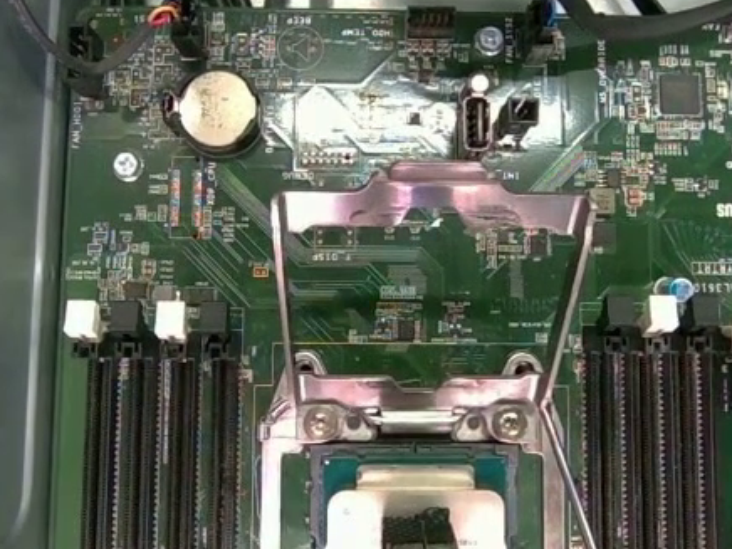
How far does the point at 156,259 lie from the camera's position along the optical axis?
172mm

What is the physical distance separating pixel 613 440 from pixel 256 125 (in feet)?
0.395

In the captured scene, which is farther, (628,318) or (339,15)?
(339,15)

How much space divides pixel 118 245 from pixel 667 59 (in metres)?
0.154

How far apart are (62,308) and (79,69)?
59 millimetres

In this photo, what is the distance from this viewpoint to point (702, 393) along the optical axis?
0.165 m

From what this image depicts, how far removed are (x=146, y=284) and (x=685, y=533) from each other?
0.488ft

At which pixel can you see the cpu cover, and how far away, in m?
[433, 192], 0.121 m

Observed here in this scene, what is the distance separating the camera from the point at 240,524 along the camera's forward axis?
165 mm

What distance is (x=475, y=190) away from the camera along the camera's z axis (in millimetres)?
121

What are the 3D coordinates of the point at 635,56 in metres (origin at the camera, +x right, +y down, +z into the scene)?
(0.073, -0.059, 0.178)

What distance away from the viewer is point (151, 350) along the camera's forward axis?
164mm

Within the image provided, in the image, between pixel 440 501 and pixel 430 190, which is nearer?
pixel 430 190

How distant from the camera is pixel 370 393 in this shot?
0.165 metres

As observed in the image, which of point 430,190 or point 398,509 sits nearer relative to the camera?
point 430,190

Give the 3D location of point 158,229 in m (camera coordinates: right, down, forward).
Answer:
(-0.053, -0.012, 0.173)

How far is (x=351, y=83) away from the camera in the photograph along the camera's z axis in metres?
0.177

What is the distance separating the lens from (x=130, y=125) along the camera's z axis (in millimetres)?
175
